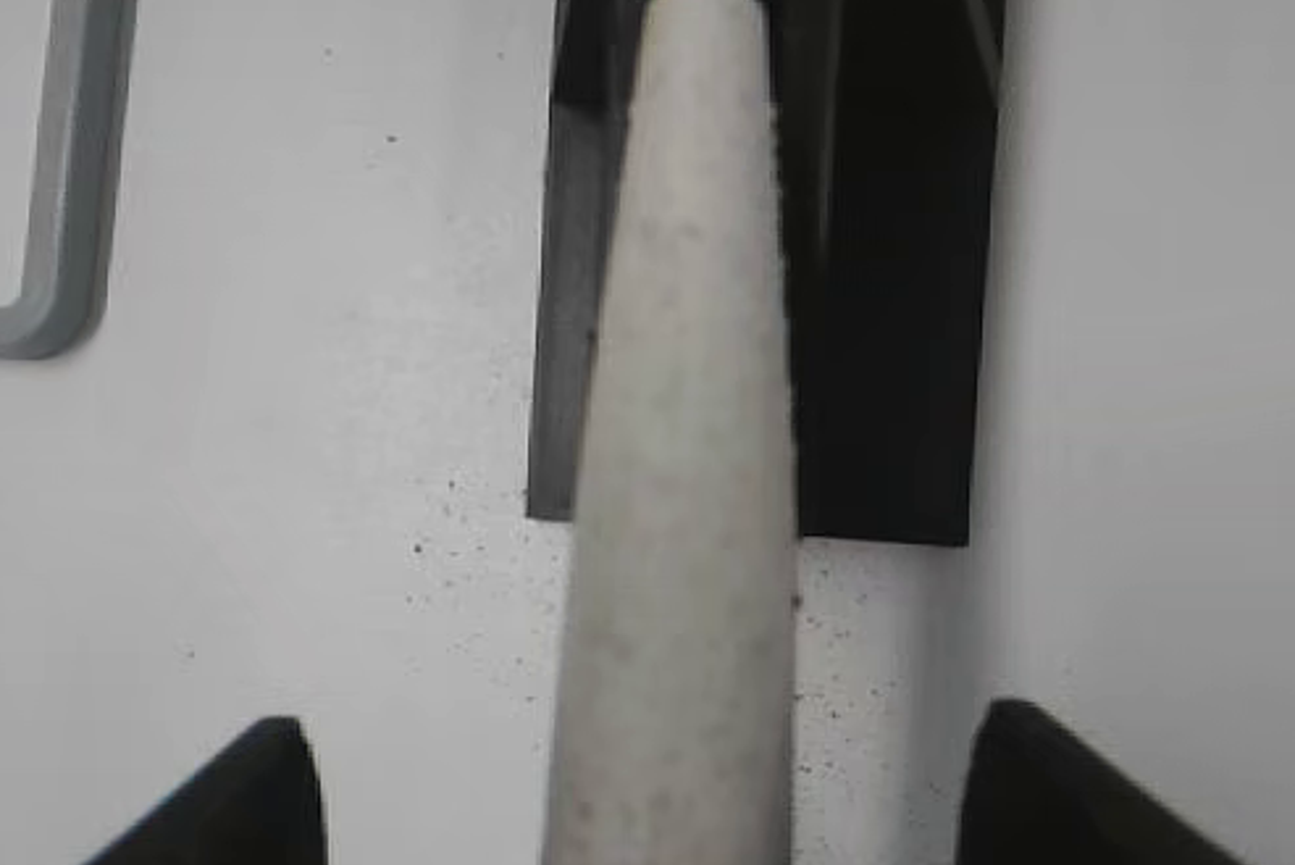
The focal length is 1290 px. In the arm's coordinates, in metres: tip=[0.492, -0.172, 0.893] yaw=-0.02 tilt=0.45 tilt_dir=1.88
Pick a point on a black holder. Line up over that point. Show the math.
Black holder: pixel (881, 253)
Where the gripper would land: (649, 813)
Gap right in the image ≈ 0.026 m
Gap up in the image ≈ 0.075 m
Image right, in the arm's axes = (cos(yaw), sin(yaw)) = (cos(-0.02), sin(-0.02)) = (1.000, -0.020)
Image up, in the arm's axes = (-sin(yaw), cos(yaw)) = (0.020, 1.000)
Move = gap right × image right + gap up × image up = 0.026 × (1.000, -0.020) + 0.075 × (0.020, 1.000) = (0.028, 0.074) m
New position = tip + move = (0.492, -0.172) + (0.028, 0.074) = (0.520, -0.098) m
Distance to move = √(0.028² + 0.074²) = 0.079 m
Lined up already (within 0.02 m)? 0.079 ≥ 0.02, so no
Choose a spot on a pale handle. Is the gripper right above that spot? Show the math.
Pale handle: pixel (671, 645)
Where the gripper would land: (649, 813)
Gap right in the image ≈ 0.007 m
Gap up in the image ≈ 0.019 m
Image right, in the arm's axes = (cos(yaw), sin(yaw)) = (cos(-0.02), sin(-0.02)) = (1.000, -0.020)
Image up, in the arm's axes = (-sin(yaw), cos(yaw)) = (0.020, 1.000)
Move = gap right × image right + gap up × image up = 0.007 × (1.000, -0.020) + 0.019 × (0.020, 1.000) = (0.007, 0.019) m
New position = tip + move = (0.492, -0.172) + (0.007, 0.019) = (0.499, -0.153) m
Distance to move = √(0.007² + 0.019²) = 0.02025 m
Lined up (within 0.02 m)? 0.02025 ≥ 0.02, so no
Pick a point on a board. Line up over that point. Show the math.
Board: pixel (56, 287)
Where the gripper would land: (649, 813)
Gap right in the image ≈ -0.123 m
Gap up in the image ≈ 0.072 m
Image right, in the arm's axes = (cos(yaw), sin(yaw)) = (cos(-0.02), sin(-0.02)) = (1.000, -0.020)
Image up, in the arm's axes = (-sin(yaw), cos(yaw)) = (0.020, 1.000)
Move = gap right × image right + gap up × image up = -0.123 × (1.000, -0.020) + 0.072 × (0.020, 1.000) = (-0.122, 0.074) m
New position = tip + move = (0.492, -0.172) + (-0.122, 0.074) = (0.370, -0.098) m
Distance to move = √((-0.122)² + 0.074²) = 0.143 m
Lined up already (within 0.02 m)? 0.143 ≥ 0.02, so no
